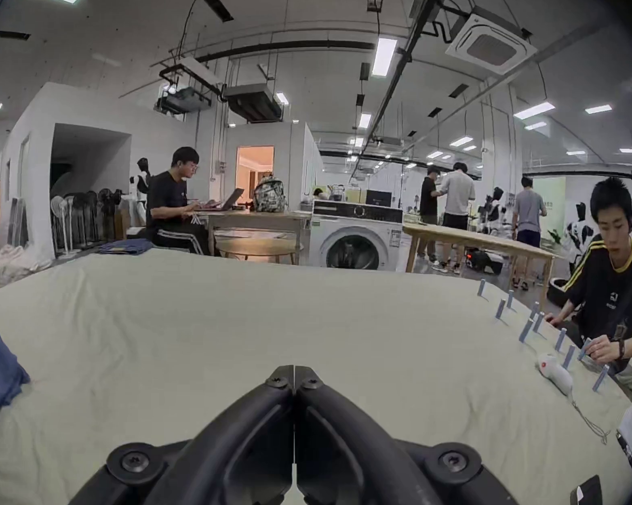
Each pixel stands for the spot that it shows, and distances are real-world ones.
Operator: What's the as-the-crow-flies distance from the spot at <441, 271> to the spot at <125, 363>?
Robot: 3.87 m
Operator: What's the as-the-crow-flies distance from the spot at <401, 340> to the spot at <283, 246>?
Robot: 1.52 m
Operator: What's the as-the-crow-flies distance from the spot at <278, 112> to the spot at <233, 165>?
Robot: 2.02 m
